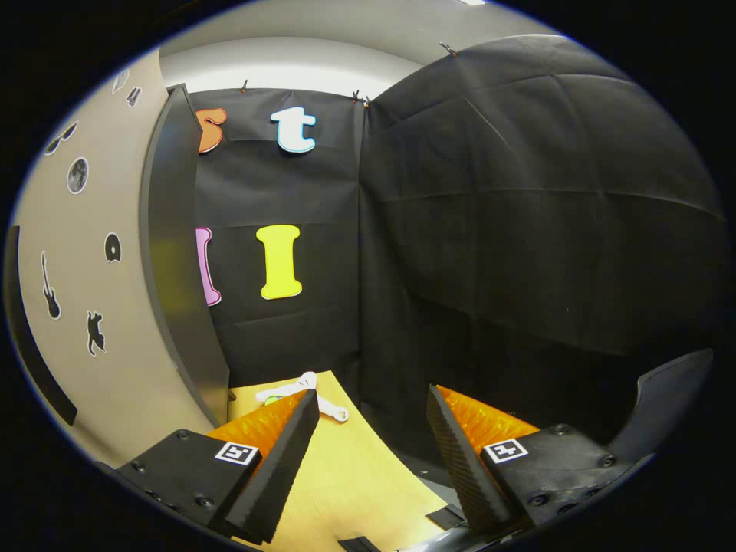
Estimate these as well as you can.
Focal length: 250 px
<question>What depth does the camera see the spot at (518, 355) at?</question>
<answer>Looks like 48.6 centimetres.</answer>
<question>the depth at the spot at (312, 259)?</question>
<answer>About 85.9 centimetres.</answer>
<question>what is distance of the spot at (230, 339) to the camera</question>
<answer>72.6 centimetres from the camera.</answer>
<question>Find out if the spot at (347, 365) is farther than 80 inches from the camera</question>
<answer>nope</answer>
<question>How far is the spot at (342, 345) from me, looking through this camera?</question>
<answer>The camera is 97.9 centimetres from the spot at (342, 345).</answer>
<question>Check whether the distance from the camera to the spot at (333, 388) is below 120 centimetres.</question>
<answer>yep</answer>
